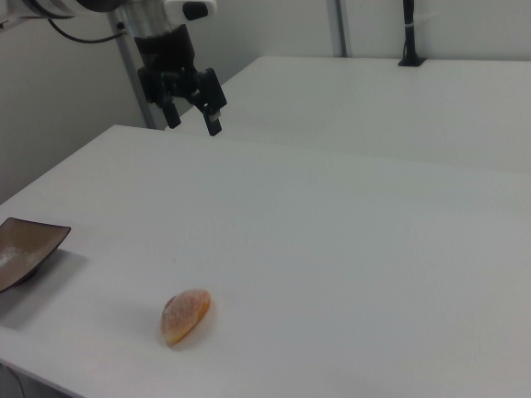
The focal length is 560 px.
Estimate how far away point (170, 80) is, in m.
0.827
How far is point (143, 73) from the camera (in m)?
0.854
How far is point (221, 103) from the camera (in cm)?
81.5
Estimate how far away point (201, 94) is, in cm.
82.4
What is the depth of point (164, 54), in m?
0.775
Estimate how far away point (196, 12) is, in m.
0.759
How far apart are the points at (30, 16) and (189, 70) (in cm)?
21.2
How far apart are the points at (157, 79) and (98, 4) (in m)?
0.197
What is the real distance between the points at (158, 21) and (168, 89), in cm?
12.3
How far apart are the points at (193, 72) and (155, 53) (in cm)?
6.2
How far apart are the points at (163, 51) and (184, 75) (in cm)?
4.7
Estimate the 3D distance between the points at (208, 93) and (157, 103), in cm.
12.6
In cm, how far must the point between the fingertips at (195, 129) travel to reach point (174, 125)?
4.4
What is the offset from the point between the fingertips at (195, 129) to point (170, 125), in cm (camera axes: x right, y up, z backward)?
-4.2, 0.7, -1.4
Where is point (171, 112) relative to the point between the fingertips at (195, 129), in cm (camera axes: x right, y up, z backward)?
-4.0, 2.7, -1.1
